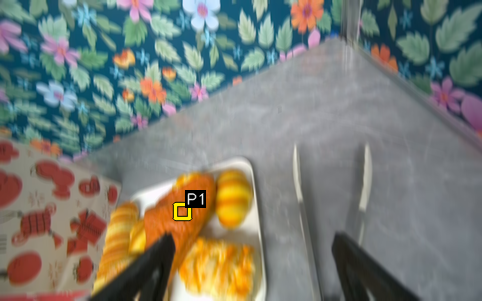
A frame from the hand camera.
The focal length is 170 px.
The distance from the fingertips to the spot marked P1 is 6.2 in.
